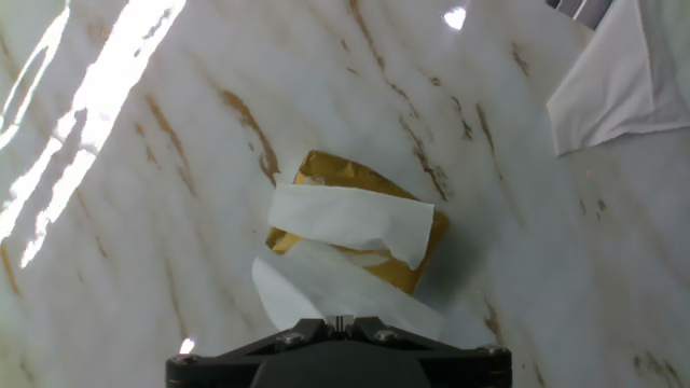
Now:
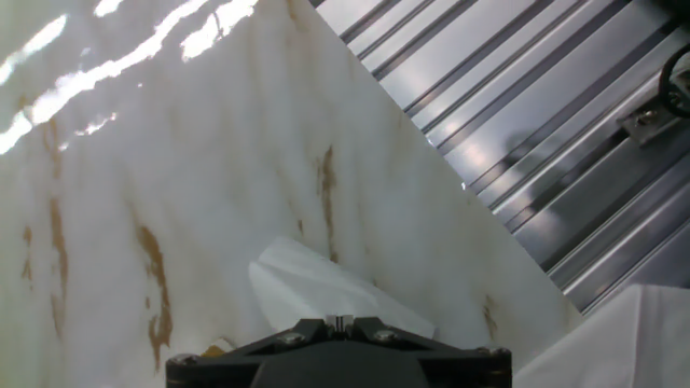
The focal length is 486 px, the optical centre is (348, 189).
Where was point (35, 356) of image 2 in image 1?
[182, 215]
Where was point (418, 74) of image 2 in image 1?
out of view
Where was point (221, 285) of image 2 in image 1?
[301, 113]
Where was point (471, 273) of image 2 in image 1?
[496, 32]
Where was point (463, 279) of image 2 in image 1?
[491, 39]
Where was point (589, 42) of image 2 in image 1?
out of view
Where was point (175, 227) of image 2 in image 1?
[249, 83]
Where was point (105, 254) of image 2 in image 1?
[204, 122]
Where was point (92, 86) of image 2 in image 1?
out of view
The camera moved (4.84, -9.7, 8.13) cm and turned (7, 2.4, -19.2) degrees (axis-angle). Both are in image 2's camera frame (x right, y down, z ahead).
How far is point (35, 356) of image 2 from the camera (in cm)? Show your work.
In image 1: (182, 215)
Lens distortion: small
Without the rotation = (182, 215) rotated by (-7, -2.4, 19.2) degrees = (149, 214)
Shift in y = 214 - 356 = -142 px
Pixels from centre = 214 - 189 = 25 px
Depth = (focal length * move down - pixels from centre * move ahead) / shift = (486 * (-9.7) - 25 * 8.13) / (-142) = (-4714.2 - 203.25) / (-142) = -4917.45 / (-142) = 34.6 cm
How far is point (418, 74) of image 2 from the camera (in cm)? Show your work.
In image 1: out of view, so can't triangulate
Estimated depth ~ 37.0 cm
